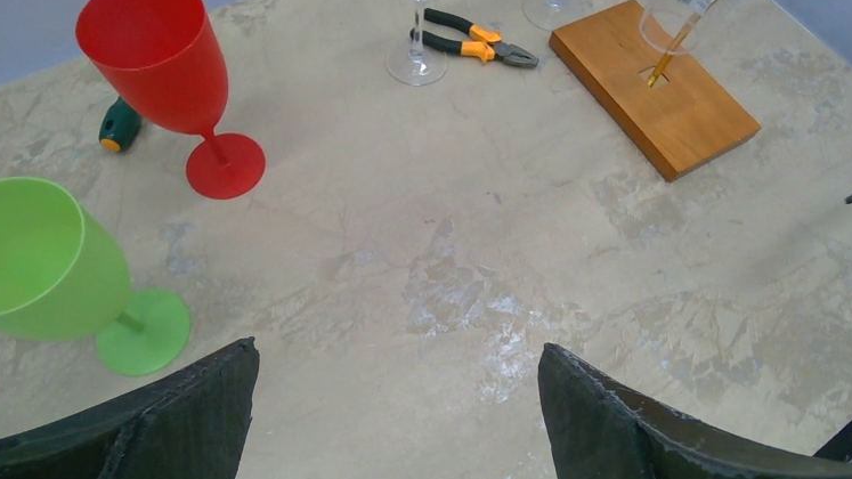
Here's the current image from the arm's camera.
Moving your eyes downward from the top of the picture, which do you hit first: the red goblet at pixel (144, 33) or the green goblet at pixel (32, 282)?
the red goblet
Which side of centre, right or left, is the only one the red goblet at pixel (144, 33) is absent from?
right
